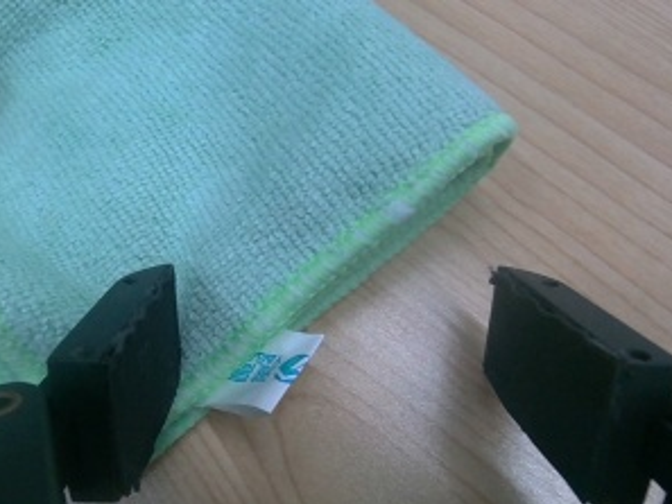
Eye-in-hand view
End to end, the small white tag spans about 1.9 cm.
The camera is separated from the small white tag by 8.6 cm.
